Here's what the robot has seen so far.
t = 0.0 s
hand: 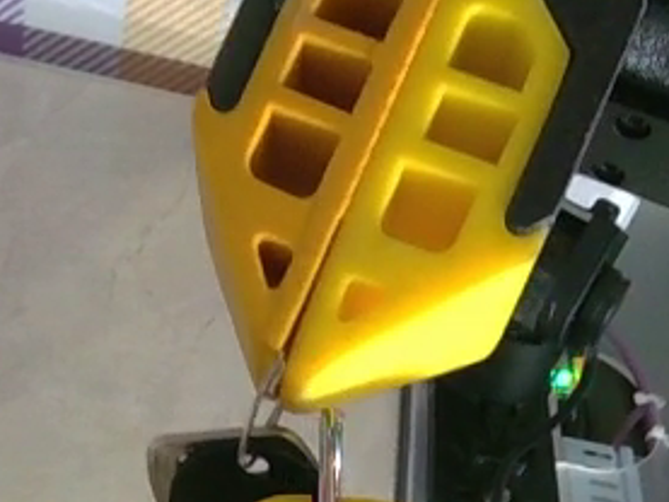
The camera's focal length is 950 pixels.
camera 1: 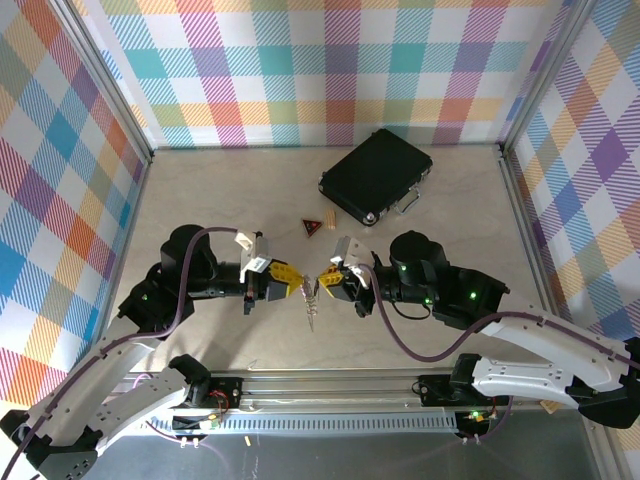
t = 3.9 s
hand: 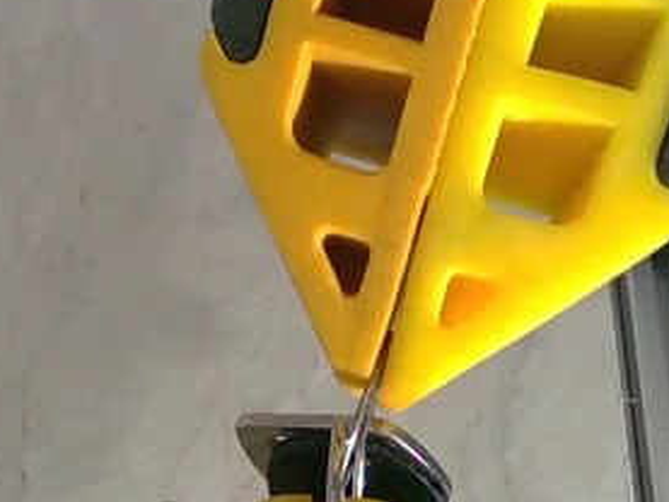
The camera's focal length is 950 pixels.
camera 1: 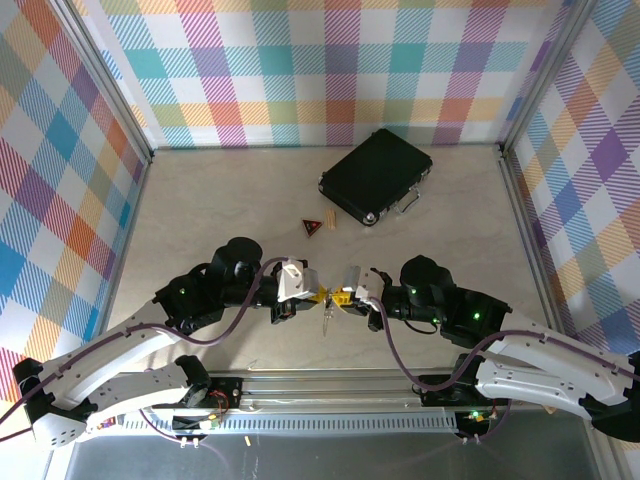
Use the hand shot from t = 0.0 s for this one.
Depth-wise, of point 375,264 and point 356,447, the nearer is point 375,264.
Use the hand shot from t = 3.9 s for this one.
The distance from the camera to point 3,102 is 0.51 m.
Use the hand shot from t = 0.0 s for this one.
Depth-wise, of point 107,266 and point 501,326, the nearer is point 501,326.
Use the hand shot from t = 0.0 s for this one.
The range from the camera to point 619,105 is 0.17 m.
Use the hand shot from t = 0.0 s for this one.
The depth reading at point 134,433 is 0.50 m.
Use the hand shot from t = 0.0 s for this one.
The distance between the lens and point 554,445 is 0.55 m.
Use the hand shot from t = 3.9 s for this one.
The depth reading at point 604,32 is 0.09 m.
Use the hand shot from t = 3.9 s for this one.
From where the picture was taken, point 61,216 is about 0.46 m away.
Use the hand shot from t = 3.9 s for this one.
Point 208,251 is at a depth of 0.44 m.
